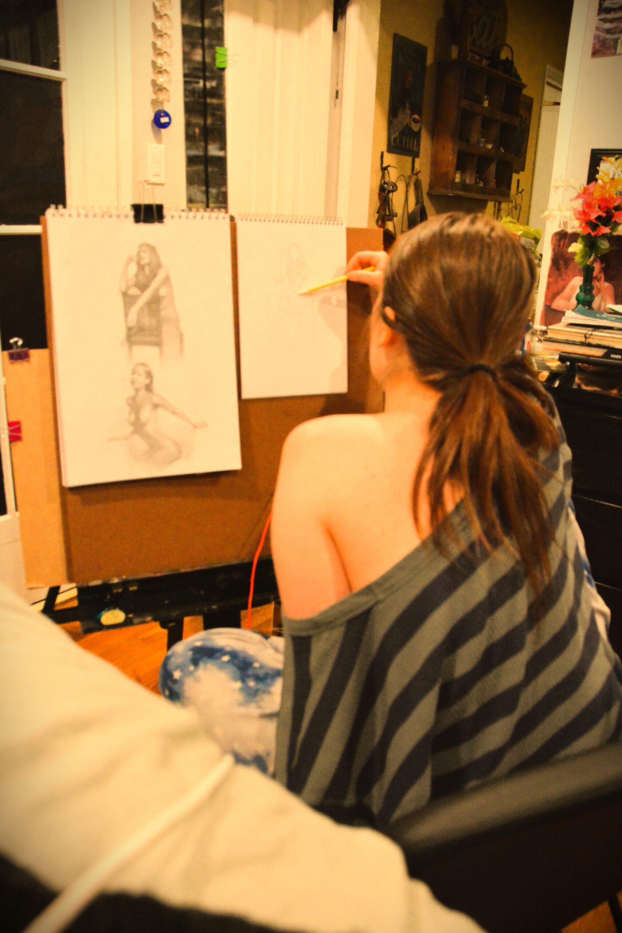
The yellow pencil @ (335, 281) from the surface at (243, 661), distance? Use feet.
2.5 ft
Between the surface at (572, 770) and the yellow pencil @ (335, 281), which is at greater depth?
the yellow pencil @ (335, 281)
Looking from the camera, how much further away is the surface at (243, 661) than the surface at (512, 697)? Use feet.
1.1 ft
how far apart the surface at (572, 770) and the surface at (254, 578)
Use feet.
2.7 ft
